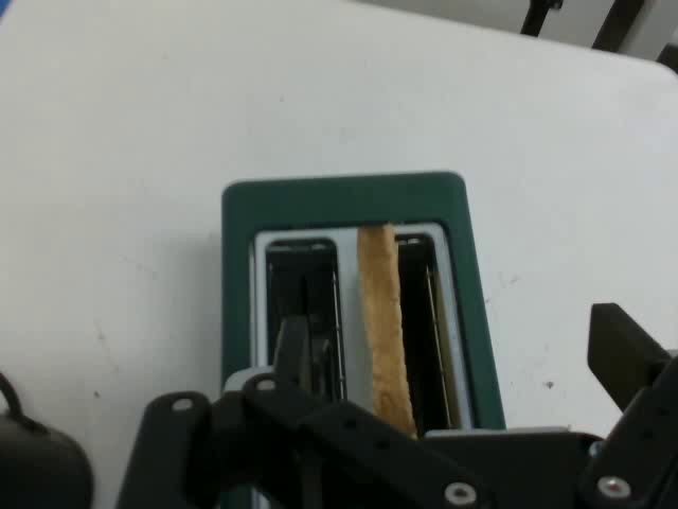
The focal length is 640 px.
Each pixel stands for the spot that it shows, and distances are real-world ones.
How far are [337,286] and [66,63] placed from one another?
400 mm

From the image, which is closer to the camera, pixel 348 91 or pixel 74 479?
pixel 74 479

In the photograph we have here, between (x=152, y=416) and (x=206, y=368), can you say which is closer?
(x=152, y=416)

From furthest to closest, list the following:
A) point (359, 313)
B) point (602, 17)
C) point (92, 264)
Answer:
point (602, 17) > point (92, 264) > point (359, 313)

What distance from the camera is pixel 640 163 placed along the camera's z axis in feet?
1.783

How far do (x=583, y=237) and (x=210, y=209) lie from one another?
297mm

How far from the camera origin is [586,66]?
1.949 feet

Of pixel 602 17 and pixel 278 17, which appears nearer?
pixel 278 17

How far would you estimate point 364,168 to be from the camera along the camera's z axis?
53.7 cm

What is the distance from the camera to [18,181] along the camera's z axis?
52.0 centimetres

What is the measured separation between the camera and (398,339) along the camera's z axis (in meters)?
0.246

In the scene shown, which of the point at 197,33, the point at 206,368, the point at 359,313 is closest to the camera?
the point at 359,313

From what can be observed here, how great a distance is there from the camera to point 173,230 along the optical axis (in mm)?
503

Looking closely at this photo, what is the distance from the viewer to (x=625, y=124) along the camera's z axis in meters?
0.563

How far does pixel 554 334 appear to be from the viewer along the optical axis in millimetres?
473

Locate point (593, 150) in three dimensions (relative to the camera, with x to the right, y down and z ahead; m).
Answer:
(0.216, -0.088, 0.549)

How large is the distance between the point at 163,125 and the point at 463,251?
1.076 ft

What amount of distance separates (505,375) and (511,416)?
0.093 ft

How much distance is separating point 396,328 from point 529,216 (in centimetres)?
30.6

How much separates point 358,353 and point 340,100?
327mm

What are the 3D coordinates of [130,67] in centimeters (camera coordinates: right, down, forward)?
(-18.7, -16.7, 57.8)

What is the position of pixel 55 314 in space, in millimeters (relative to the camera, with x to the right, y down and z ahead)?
(-206, 44, 469)

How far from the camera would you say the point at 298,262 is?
1.122ft
